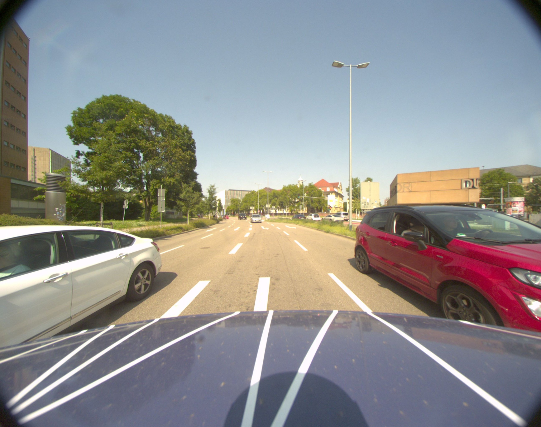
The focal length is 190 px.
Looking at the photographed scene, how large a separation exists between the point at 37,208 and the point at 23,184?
141 inches

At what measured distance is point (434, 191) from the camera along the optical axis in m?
27.5

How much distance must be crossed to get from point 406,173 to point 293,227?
20.7 m

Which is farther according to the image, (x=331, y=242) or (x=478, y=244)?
(x=331, y=242)

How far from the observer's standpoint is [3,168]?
1312 inches

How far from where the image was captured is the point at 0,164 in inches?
1276

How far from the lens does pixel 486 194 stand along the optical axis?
262ft

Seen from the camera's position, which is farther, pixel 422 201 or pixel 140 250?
pixel 422 201

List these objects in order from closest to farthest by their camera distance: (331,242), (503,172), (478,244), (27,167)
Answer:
(478,244) < (331,242) < (27,167) < (503,172)

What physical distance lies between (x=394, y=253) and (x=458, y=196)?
3327 cm

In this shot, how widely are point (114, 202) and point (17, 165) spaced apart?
4915cm

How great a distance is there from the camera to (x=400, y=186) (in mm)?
29423

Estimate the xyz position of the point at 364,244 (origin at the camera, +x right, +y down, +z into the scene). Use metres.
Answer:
(2.15, 0.68, 4.42)

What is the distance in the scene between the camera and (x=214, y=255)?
7886 mm

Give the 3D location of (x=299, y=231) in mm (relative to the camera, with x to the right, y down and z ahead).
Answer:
(2464, 1438, 16820)

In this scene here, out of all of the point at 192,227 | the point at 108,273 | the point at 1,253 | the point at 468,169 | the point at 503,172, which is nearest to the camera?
the point at 1,253

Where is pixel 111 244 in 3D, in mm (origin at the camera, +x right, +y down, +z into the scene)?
(-2691, 490, 3203)

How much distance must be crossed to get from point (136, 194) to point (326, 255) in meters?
29.4

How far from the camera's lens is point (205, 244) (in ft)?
35.5

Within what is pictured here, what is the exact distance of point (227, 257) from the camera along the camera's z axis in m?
7.53

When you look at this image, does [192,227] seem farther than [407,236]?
Yes

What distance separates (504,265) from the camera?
2070 millimetres

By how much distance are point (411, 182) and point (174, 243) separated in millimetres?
32775
